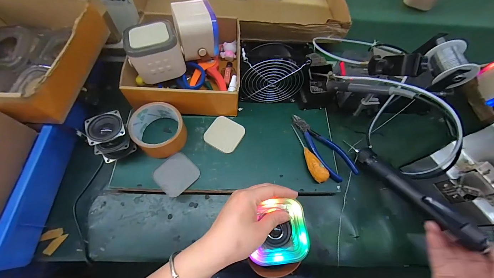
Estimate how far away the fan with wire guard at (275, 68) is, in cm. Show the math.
Edges: (241, 64), (311, 64)
Actual size across the line of sight ~ 13.4 cm
Size in the image = 311 - 241 = 70 px
Focal length ~ 210 px
Distance from the camera = focal length * actual size / size in the image = 210 * 13.4 / 70 = 40.2 cm
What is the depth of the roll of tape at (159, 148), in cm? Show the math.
Edges: (128, 130), (186, 130)
Actual size across the line of sight ~ 10.5 cm
Size in the image = 186 - 128 = 58 px
Distance from the camera = focal length * actual size / size in the image = 210 * 10.5 / 58 = 38.0 cm
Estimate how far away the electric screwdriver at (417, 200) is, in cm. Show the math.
Edges: (355, 150), (488, 250)
Actual size across the line of sight ~ 27.1 cm
Size in the image = sqrt((488 - 355)**2 + (250 - 150)**2) = 166 px
Distance from the camera = focal length * actual size / size in the image = 210 * 27.1 / 166 = 34.3 cm
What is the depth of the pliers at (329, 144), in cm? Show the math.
Edges: (293, 115), (342, 181)
Actual size across the line of sight ~ 15.7 cm
Size in the image = sqrt((342 - 293)**2 + (181 - 115)**2) = 82 px
Distance from the camera = focal length * actual size / size in the image = 210 * 15.7 / 82 = 40.2 cm
